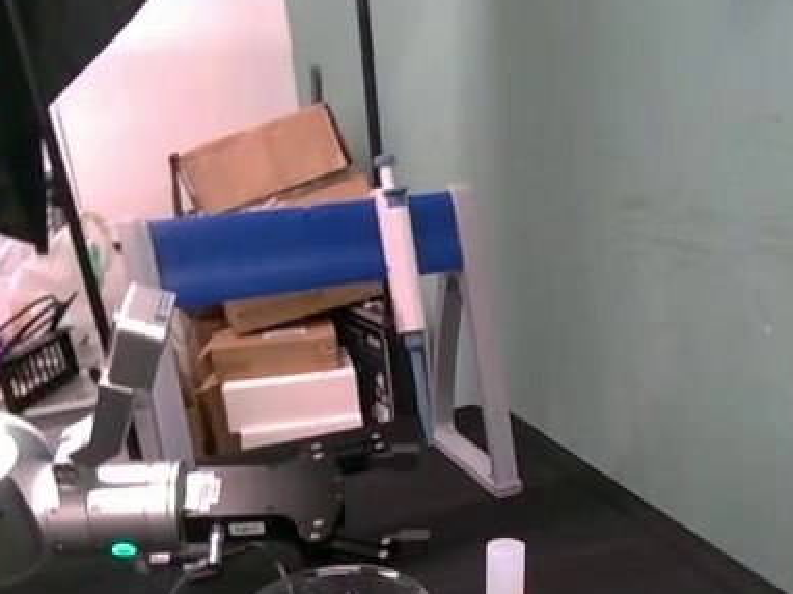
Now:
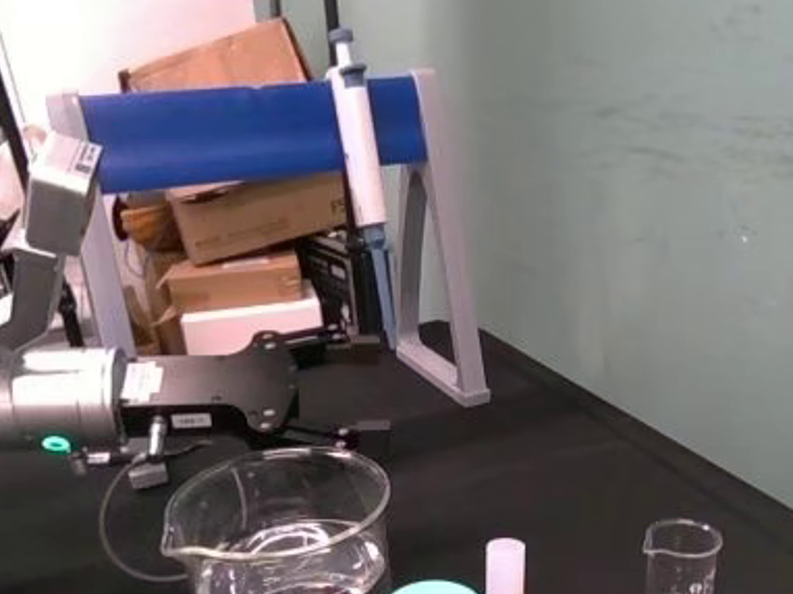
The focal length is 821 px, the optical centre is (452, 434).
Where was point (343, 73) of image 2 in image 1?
[386, 195]
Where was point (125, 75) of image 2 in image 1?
[175, 158]
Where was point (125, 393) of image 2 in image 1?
[188, 503]
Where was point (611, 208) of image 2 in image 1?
[638, 294]
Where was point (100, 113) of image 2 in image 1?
[166, 236]
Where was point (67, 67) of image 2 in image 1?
[120, 146]
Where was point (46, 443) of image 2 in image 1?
[115, 549]
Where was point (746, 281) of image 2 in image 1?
[769, 370]
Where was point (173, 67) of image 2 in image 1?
[220, 150]
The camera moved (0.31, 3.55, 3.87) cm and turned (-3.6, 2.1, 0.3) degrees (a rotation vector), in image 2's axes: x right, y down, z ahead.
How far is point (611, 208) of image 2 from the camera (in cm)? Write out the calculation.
In image 1: (638, 294)
Lens distortion: small
With the camera's turn undone = (638, 294) rotated by (3.6, -2.1, -0.3) degrees = (608, 241)
Disparity in y = 241 - 208 = 33 px
Pixels from centre = 241 - 434 = -193 px
Depth = (focal length * move down - pixels from centre * move ahead) / disparity = (821 * 3.55 - (-193) * 3.87) / 33 = (2914.55 - (-746.91)) / 33 = 3661.46 / 33 = 111.0 cm
